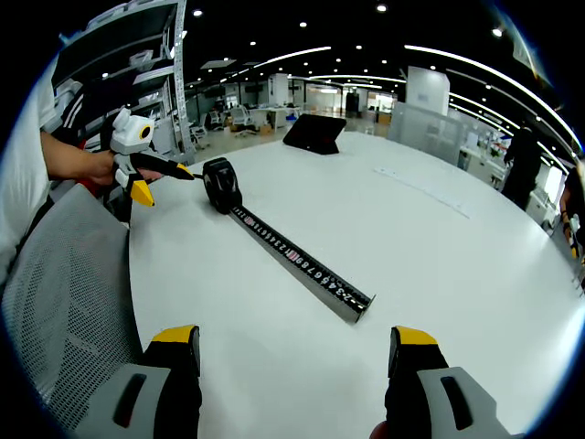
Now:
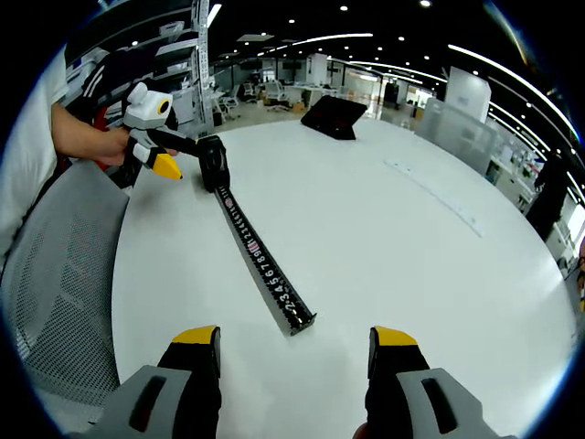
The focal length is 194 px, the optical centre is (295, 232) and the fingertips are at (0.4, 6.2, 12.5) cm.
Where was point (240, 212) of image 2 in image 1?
[267, 227]
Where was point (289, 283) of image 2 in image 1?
[340, 279]
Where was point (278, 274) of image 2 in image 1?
[327, 274]
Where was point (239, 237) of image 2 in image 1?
[275, 250]
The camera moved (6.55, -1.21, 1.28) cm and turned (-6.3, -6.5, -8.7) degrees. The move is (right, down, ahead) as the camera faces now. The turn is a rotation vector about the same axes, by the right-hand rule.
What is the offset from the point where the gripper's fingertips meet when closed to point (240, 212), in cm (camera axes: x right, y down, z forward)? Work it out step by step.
Match in image 1: (267, 227)
Lens distortion: small
Corrected for the turn = (267, 227) rotated by (6.3, 6.5, 8.7) degrees = (292, 203)
Parallax in x = 292 - 240 = 52 px
Pixels from centre = 292 - 295 = -3 px
Depth = (focal length · move right - pixels from centre · move ahead) / parallax = (194 · 6.55 - (-3) · 1.28) / 52 = (1270.7 - (-3.84)) / 52 = 1274.54 / 52 = 24.5 cm
Right of the camera ≈ -7.1 cm
Down from the camera ≈ -2.5 cm
Offset = (right, down, depth) - fingertips = (-7.1, -2.5, 24.5) - (0.4, 6.2, 12.5) = (-7.5, -8.7, 12.0) cm
Between the fingers? no
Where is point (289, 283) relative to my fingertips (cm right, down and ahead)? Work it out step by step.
Match in image 1: (340, 279)
Lens distortion: small
Corrected for the turn = (340, 279) rotated by (6.3, 6.5, 8.7) degrees = (356, 266)
Parallax in x = 356 - 289 = 67 px
Pixels from centre = 356 - 295 = 61 px
Depth = (focal length · move right - pixels from centre · move ahead) / parallax = (194 · 6.55 - 61 · 1.28) / 67 = (1270.7 - 78.08) / 67 = 1192.62 / 67 = 17.8 cm
Right of the camera ≈ -0.6 cm
Down from the camera ≈ 4.9 cm
Offset = (right, down, depth) - fingertips = (-0.6, 4.9, 17.8) - (0.4, 6.2, 12.5) = (-1.0, -1.3, 5.3) cm
Between the fingers? no
